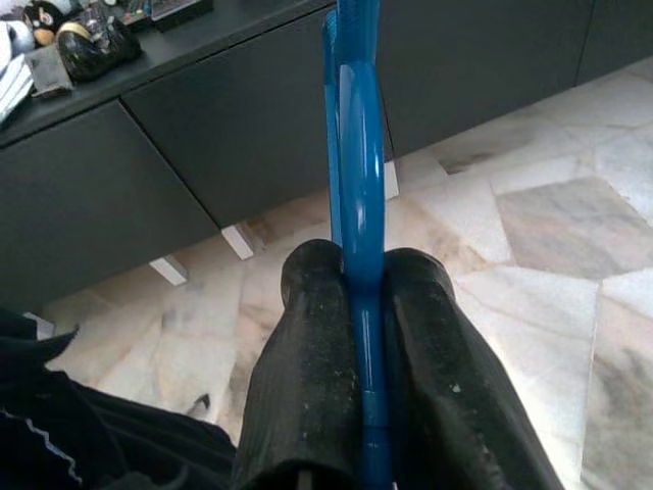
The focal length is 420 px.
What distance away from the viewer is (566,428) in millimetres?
688

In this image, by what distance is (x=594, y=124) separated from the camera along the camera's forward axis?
40.76 inches

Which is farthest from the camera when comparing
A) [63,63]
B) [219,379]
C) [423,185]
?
[423,185]

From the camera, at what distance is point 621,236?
85.8 cm

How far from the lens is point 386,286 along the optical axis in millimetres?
80

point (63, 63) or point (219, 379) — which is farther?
point (219, 379)

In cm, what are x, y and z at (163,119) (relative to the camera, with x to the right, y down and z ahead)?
(-26.2, -19.4, 64.6)

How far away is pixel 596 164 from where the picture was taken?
0.97 meters

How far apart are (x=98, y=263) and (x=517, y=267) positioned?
0.86 metres

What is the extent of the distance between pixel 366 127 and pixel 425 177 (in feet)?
3.38

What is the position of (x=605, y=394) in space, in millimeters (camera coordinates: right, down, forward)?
(461, 253, 703)

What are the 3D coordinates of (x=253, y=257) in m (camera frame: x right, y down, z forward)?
(-0.200, 0.033, 1.065)

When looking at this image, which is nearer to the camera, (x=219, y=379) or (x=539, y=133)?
(x=219, y=379)

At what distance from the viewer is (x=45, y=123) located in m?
0.60

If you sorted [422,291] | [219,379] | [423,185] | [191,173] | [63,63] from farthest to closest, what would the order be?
[423,185], [219,379], [191,173], [63,63], [422,291]

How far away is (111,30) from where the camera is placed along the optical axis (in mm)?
597

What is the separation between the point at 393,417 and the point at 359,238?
1.26 inches

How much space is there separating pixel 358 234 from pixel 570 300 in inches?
34.17

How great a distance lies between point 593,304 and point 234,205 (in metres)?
0.72

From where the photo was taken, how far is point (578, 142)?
1.02 m

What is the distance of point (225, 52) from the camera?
59.7 centimetres

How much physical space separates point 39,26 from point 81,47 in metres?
0.25

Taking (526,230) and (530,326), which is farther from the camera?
(526,230)
